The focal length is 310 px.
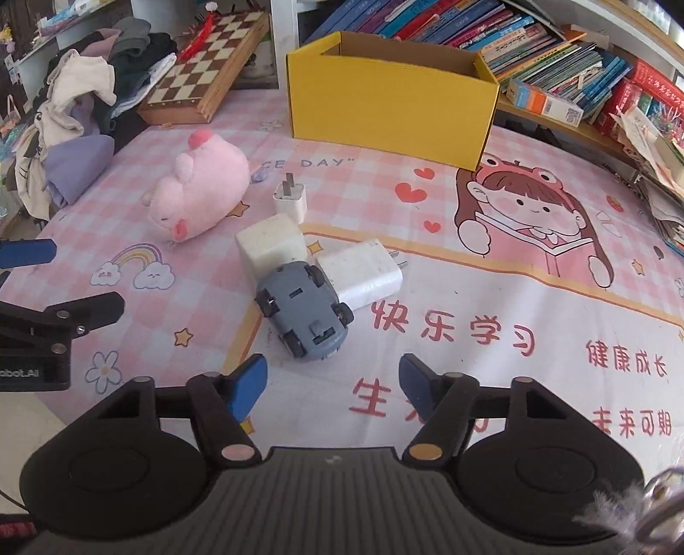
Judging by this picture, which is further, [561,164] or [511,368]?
[561,164]

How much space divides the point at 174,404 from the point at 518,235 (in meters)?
0.324

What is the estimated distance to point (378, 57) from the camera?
43.3 centimetres

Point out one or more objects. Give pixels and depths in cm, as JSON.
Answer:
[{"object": "yellow box", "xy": [391, 98], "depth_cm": 30.7}, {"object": "gray toy car", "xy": [304, 311], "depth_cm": 18.8}]

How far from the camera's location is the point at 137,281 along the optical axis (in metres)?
0.253

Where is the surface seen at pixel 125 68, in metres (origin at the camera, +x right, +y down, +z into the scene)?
(-0.378, -0.397, 0.395)

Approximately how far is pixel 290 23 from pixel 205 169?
0.385 metres

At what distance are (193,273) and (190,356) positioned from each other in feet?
0.256

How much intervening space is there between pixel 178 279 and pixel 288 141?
237 mm

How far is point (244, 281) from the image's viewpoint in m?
0.253

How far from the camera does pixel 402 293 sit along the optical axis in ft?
0.800

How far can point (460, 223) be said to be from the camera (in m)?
0.293

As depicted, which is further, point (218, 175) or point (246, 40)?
point (246, 40)

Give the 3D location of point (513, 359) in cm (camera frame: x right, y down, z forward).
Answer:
(13.7, 5.6, 20.7)

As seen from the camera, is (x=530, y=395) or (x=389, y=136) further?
(x=389, y=136)

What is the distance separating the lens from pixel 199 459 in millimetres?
52

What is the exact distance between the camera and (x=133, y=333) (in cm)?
22.3

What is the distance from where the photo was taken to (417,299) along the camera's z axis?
241mm
